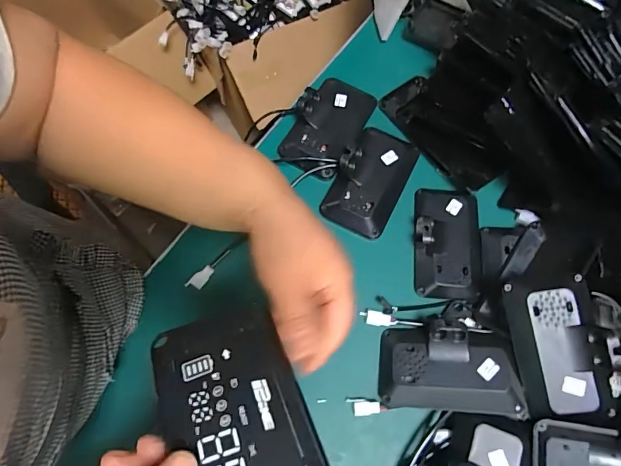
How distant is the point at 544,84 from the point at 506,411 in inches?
14.95

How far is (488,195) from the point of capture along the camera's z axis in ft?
1.827

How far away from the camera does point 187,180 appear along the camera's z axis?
0.301m

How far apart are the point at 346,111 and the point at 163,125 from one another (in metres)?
0.348

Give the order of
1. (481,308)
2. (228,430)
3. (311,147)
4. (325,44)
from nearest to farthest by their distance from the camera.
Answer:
1. (228,430)
2. (481,308)
3. (311,147)
4. (325,44)

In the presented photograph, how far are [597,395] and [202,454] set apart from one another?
397 mm

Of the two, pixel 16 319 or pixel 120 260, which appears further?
pixel 120 260

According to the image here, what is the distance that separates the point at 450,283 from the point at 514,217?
0.474ft

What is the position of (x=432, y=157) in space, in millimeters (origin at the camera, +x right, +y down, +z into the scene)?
(178, -110, 565)

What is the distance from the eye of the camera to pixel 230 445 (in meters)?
0.252

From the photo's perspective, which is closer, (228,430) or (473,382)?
(228,430)

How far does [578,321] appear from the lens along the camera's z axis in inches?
16.32

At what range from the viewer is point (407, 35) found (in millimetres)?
641

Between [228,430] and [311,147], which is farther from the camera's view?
[311,147]

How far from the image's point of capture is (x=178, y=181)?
0.992ft

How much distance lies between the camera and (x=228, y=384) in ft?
0.903

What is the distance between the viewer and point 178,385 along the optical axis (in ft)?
0.909

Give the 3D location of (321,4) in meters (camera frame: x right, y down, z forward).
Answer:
(0.032, -0.624, 1.057)

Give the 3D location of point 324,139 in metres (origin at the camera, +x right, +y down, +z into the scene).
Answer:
(0.022, -0.136, 0.571)

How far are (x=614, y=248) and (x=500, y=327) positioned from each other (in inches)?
6.44

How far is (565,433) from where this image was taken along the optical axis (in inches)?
16.12

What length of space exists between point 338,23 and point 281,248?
0.952 meters

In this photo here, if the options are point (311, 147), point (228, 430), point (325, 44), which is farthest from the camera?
point (325, 44)
